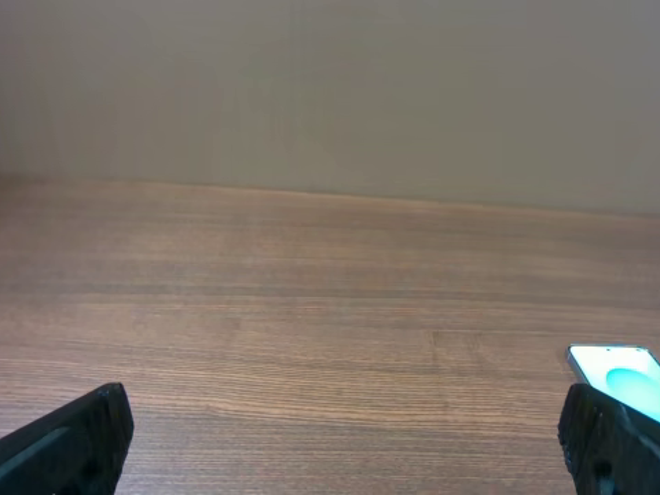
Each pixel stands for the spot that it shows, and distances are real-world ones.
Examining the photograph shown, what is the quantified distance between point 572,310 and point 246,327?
0.305 m

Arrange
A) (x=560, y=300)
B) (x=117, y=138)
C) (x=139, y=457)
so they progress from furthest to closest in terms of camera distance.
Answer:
(x=117, y=138) > (x=560, y=300) > (x=139, y=457)

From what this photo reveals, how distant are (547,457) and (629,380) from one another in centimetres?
10.6

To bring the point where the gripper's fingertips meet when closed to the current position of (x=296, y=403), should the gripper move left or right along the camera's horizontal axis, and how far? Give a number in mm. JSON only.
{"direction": "left", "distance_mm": 27}

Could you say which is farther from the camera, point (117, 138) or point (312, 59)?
point (117, 138)

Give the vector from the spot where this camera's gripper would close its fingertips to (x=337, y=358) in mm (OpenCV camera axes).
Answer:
(3, 53, 254)

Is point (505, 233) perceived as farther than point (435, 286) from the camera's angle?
Yes

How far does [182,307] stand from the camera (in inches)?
15.64

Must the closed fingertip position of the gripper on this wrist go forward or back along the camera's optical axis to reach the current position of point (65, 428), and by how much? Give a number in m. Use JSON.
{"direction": "back", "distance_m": 0.020}

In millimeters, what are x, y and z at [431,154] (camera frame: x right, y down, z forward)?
(138, -126, 600)

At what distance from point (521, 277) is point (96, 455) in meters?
0.453

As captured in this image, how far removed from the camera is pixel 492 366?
1.139 ft

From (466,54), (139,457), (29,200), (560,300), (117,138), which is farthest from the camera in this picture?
(117,138)

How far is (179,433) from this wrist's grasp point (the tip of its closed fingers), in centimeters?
23.0

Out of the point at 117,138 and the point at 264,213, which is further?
the point at 117,138

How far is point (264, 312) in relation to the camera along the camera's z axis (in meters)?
0.394

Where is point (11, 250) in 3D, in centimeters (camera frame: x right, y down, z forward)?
(-32.3, 0.3, 46.6)

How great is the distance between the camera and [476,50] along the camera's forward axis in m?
0.531

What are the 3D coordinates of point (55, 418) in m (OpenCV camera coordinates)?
(-0.046, 0.029, 0.076)

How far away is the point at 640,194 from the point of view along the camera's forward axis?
61.1cm

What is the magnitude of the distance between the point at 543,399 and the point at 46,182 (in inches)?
25.86

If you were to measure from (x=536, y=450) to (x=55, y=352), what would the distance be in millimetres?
350

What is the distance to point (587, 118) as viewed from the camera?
1.847 ft

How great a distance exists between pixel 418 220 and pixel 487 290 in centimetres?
15.9

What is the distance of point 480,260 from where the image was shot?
489 millimetres

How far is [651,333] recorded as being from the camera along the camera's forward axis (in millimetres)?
388

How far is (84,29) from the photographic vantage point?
21.50 inches
